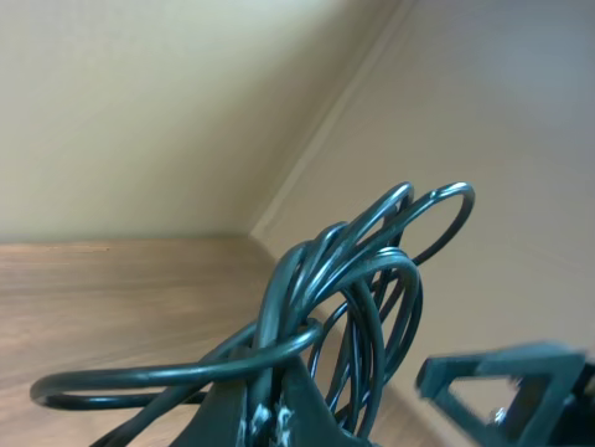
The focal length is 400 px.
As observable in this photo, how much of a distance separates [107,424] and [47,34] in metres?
0.453

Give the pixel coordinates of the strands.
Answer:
(368, 268)

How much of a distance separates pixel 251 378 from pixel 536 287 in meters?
0.762

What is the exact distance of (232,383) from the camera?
0.239ft

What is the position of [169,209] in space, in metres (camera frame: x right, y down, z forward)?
(-0.254, -0.028, 0.777)

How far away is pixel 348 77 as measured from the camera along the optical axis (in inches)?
35.35

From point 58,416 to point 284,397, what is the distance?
0.467 metres

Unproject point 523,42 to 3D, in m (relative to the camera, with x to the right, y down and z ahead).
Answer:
(0.394, -0.316, 0.727)

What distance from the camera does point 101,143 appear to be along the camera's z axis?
580mm

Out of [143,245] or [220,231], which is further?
[220,231]

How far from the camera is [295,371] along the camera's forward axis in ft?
0.258

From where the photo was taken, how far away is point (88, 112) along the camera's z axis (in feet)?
1.756

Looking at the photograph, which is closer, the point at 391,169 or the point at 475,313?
the point at 475,313

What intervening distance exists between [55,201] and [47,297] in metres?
0.151

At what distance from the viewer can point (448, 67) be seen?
0.796 meters

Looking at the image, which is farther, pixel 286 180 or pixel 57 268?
pixel 286 180

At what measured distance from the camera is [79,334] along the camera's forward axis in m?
0.510

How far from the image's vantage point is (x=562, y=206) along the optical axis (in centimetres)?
69.4
